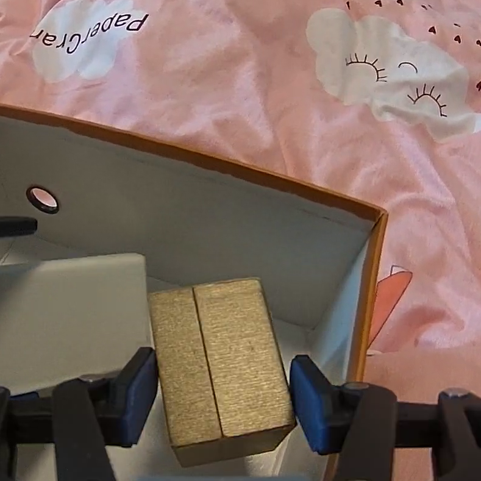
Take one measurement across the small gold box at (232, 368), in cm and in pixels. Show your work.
Actual span ≈ 3.6 cm
Opposite edges: (160, 382), (281, 359)
Span in pixels = sqrt((281 - 160)^2 + (382 - 359)^2) = 123 px
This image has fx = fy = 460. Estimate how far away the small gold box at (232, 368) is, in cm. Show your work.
Depth = focal length * actual span / span in pixels = 460 * 3.6 / 123 = 13.5 cm
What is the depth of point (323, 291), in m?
0.241
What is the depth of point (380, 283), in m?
0.285
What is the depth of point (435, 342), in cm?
26.2
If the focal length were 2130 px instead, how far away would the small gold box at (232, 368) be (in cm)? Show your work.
Depth = focal length * actual span / span in pixels = 2130 * 3.6 / 123 = 62.3 cm
